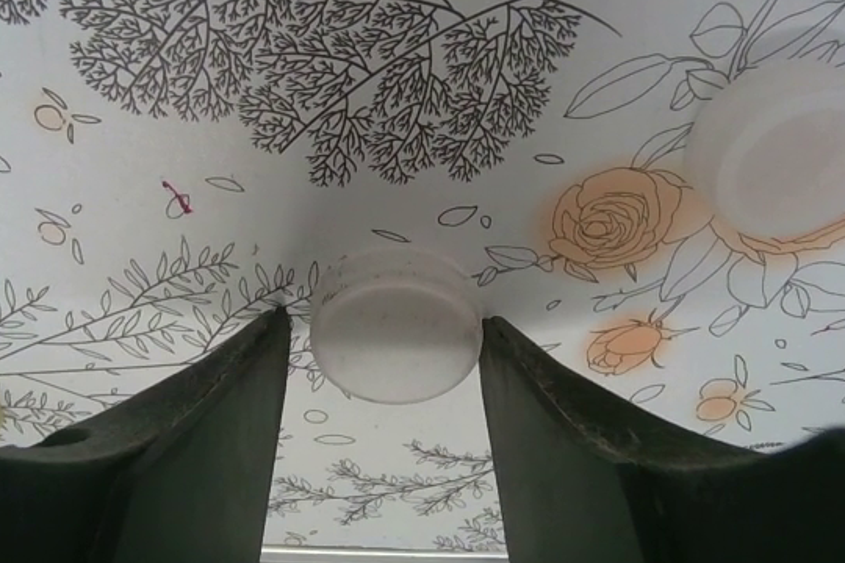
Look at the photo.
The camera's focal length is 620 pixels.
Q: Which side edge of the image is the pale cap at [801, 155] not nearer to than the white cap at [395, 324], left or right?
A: Left.
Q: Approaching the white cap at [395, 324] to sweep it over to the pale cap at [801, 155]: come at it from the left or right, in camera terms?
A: Left.
